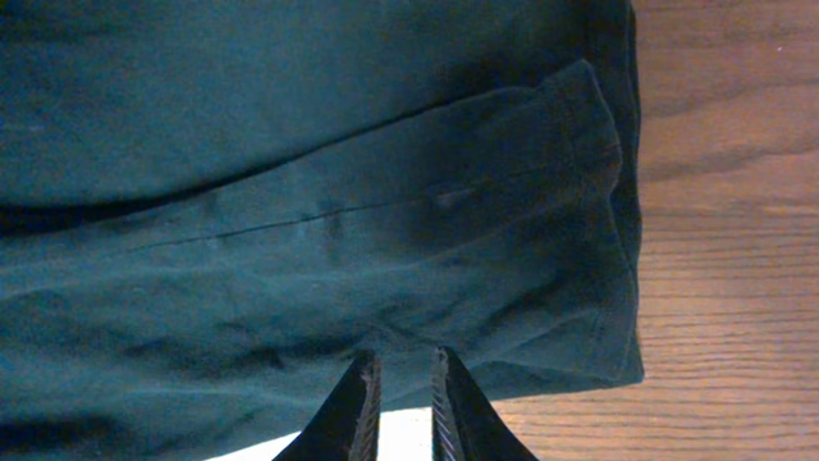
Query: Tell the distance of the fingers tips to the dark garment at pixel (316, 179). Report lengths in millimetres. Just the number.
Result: 95
